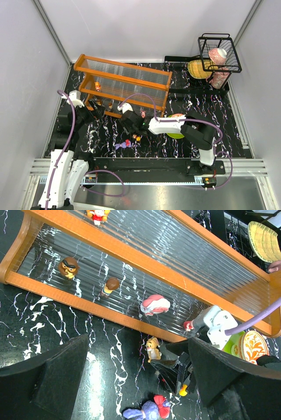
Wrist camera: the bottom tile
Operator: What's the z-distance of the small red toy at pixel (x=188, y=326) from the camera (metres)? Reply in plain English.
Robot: The distance between the lens and the small red toy at pixel (x=188, y=326) is 0.401 metres.
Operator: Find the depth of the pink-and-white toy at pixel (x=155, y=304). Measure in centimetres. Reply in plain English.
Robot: The pink-and-white toy at pixel (x=155, y=304) is at a depth of 32.4 centimetres.
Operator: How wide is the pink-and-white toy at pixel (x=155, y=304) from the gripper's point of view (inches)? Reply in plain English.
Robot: The span of the pink-and-white toy at pixel (x=155, y=304) from edge to edge is 1.5 inches.
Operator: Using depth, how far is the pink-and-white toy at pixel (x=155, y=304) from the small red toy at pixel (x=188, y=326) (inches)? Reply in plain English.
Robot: Measured in 3D, the distance from the pink-and-white toy at pixel (x=155, y=304) to the small red toy at pixel (x=188, y=326) is 4.8 inches.
